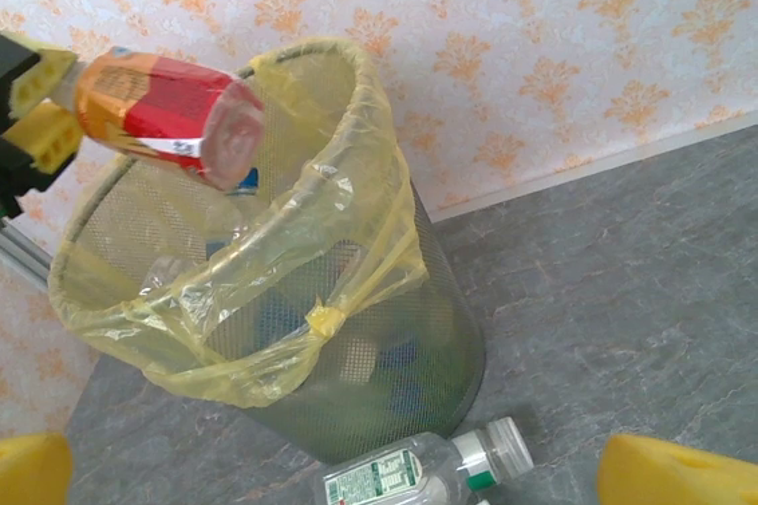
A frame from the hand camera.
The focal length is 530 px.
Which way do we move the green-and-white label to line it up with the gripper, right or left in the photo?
left
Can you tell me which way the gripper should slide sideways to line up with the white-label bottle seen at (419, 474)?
right
